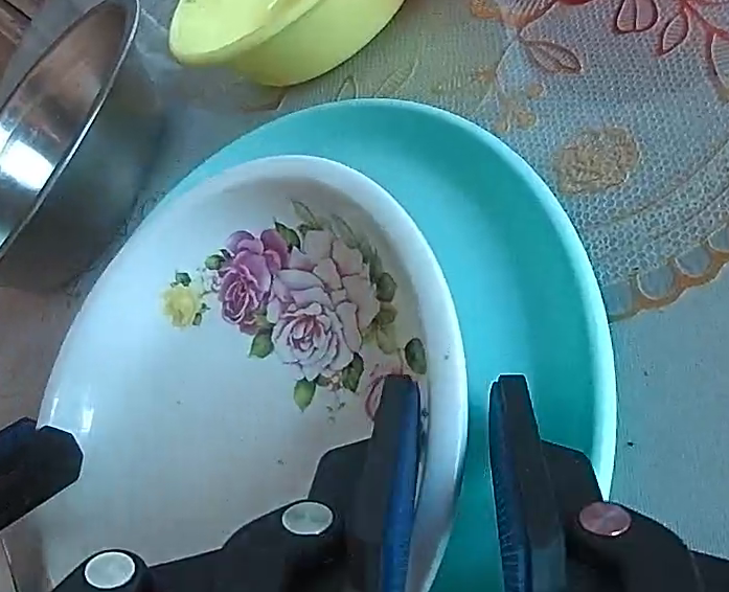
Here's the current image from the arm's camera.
Could you work out the distance between point (x=574, y=213) and point (x=598, y=401), in cm? Digits only.
Answer: 5.3
What's the distance to point (x=470, y=49) from the camera position, in cm? Digits only.
Answer: 19.4
At what distance from the camera does point (x=598, y=401) appear, in cm? Digits only.
Answer: 11.2
Quick check: how far is point (x=312, y=420) from point (x=39, y=480), in cm? Digits only.
Answer: 8.7
Given point (x=17, y=260) and point (x=574, y=213), return the one farther from the camera.
Answer: point (x=17, y=260)
